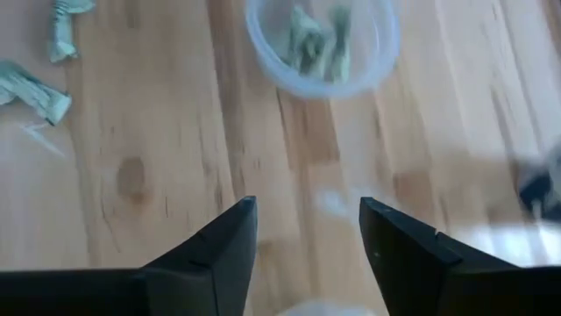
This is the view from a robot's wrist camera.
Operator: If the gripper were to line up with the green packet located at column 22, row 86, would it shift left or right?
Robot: left
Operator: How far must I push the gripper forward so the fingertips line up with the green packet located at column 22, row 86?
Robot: 0.080 m
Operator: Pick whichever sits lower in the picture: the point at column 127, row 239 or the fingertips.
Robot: the point at column 127, row 239
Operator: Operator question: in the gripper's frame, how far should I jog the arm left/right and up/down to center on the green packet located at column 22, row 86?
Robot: left by 0.170 m / up by 0.037 m
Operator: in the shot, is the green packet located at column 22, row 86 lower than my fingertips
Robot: no
